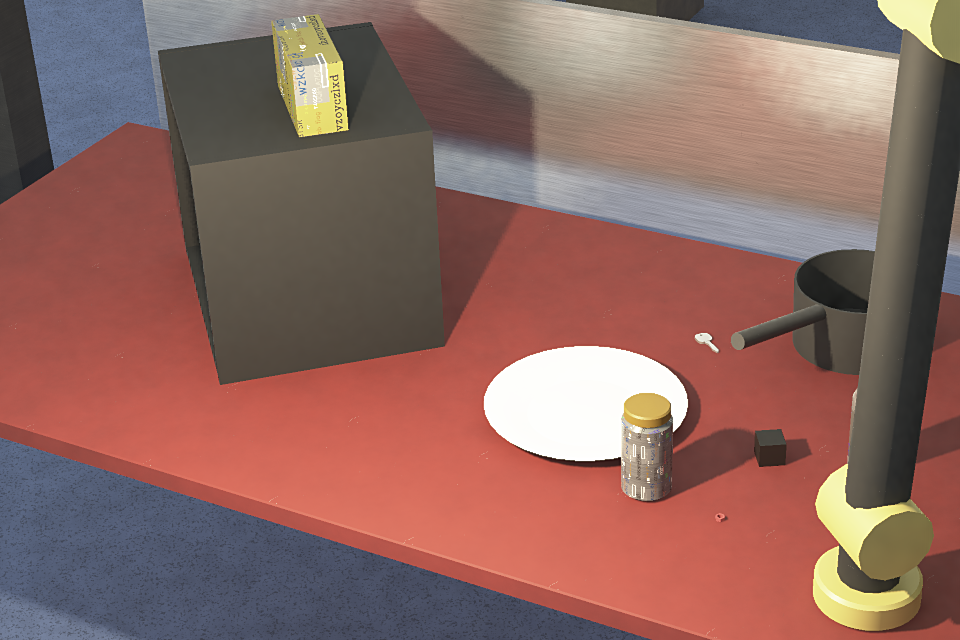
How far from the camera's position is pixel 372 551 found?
2122mm

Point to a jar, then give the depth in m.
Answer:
(646, 446), 2.092 m

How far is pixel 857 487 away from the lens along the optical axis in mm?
1875

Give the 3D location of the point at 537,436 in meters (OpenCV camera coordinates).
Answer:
(0.072, 0.146, 2.253)

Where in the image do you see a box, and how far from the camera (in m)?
(310,75), 2.244 m

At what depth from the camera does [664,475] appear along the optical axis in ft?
6.963

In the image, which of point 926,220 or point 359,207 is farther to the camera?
point 359,207

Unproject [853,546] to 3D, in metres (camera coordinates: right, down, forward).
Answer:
(0.390, 0.236, 1.880)

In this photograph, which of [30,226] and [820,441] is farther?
[30,226]

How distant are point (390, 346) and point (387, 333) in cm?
2.1

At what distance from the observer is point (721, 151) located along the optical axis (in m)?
2.701

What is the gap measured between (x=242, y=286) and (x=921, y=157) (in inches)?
38.53

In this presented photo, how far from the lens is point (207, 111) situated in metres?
2.361

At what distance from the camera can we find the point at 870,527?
186.2 centimetres

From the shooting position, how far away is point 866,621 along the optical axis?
192.1cm

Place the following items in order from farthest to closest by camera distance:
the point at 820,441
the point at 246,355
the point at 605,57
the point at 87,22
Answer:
the point at 87,22 → the point at 605,57 → the point at 246,355 → the point at 820,441

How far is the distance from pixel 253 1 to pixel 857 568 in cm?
153.8

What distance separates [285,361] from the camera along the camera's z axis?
2401mm

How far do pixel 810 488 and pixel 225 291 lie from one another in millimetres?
781
